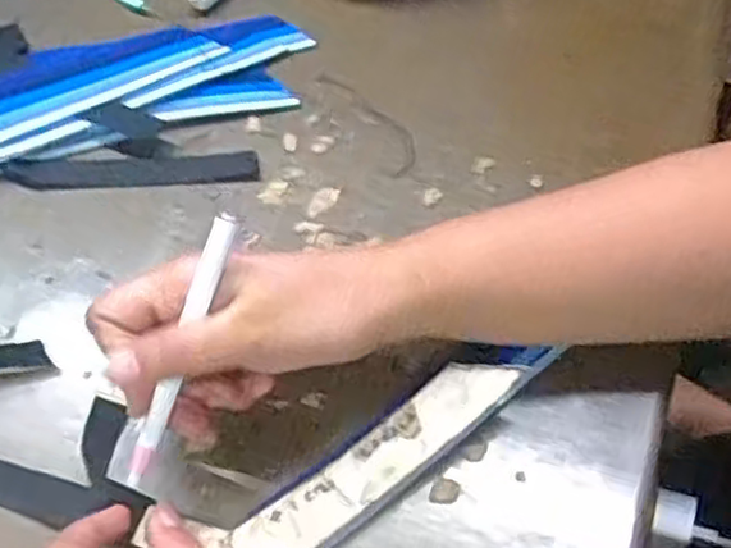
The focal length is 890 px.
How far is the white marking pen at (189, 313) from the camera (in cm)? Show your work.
Opposite edges: (228, 215), (131, 487)
Actual span parallel to the image plane ≈ 10.9 cm
Span in pixels = √((228 − 131)² + (487 − 215)²) = 289 px
Distance from the camera = focal length × actual span / span in pixels = 890 × 10.9 / 289 = 33.6 cm
